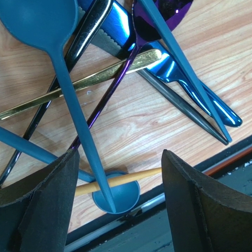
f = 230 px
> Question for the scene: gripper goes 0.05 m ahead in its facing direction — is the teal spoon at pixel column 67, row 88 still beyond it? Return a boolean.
False
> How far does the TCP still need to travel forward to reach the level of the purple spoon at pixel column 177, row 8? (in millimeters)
68 mm
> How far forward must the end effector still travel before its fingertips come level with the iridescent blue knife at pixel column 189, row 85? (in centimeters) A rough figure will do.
6 cm
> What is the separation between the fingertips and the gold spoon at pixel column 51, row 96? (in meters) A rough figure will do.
0.06 m
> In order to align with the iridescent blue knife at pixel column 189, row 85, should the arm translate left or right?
Right
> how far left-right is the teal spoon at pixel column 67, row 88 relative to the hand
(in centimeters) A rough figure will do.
Left: 3 cm
